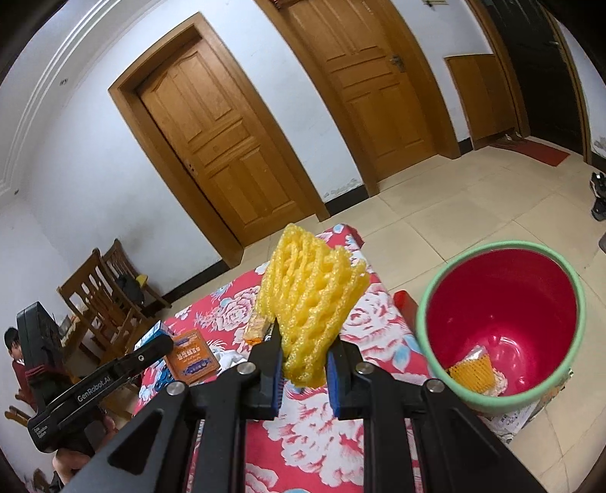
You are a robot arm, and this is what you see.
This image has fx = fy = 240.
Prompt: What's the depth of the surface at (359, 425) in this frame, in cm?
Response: about 17.2 centimetres

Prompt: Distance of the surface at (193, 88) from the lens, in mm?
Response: about 1466 millimetres

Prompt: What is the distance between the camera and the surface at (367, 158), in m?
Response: about 1.715 metres

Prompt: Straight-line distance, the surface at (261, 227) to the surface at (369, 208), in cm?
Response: about 99.2 centimetres

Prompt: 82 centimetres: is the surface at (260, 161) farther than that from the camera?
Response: yes

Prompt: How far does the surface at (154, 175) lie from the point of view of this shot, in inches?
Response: about 61.5 inches

